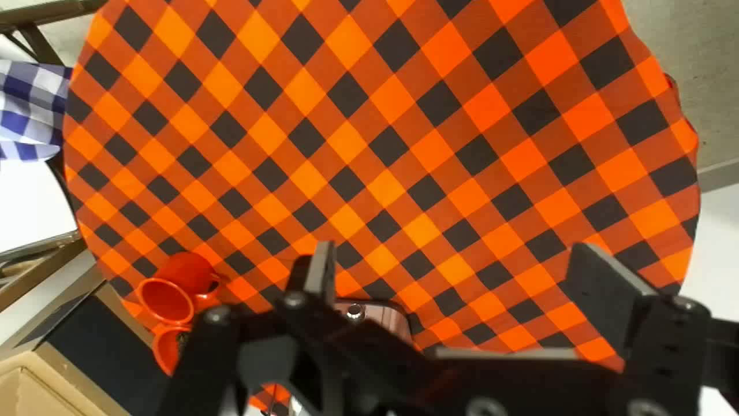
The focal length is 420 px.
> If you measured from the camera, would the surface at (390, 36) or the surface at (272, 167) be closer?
The surface at (390, 36)
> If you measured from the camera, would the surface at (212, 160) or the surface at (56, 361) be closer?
The surface at (212, 160)
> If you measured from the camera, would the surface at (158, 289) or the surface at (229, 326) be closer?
The surface at (229, 326)
